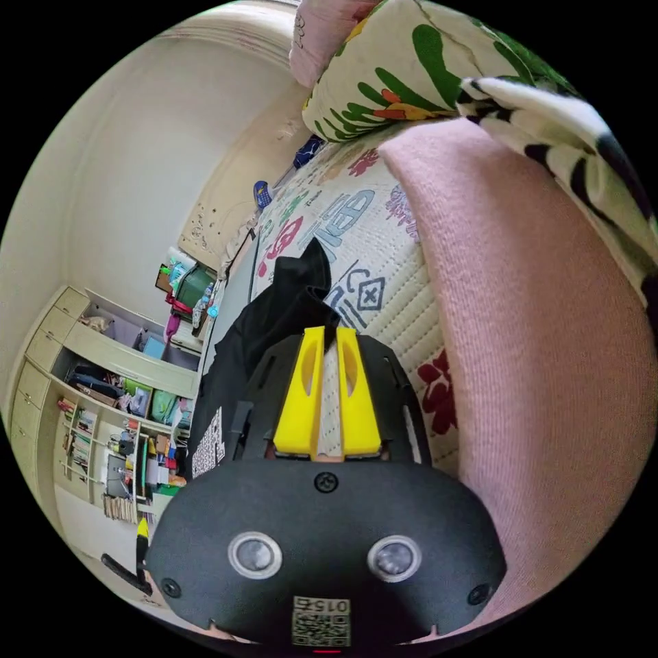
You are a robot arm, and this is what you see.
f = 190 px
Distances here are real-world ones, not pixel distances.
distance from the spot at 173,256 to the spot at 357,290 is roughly 3.20 m
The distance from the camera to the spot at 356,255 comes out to 0.31 m.
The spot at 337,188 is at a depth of 0.51 m.
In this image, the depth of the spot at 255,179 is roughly 1.88 m.
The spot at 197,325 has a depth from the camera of 2.35 m.
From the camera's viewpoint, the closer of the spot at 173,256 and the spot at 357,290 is the spot at 357,290.
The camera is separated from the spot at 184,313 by 2.47 m.
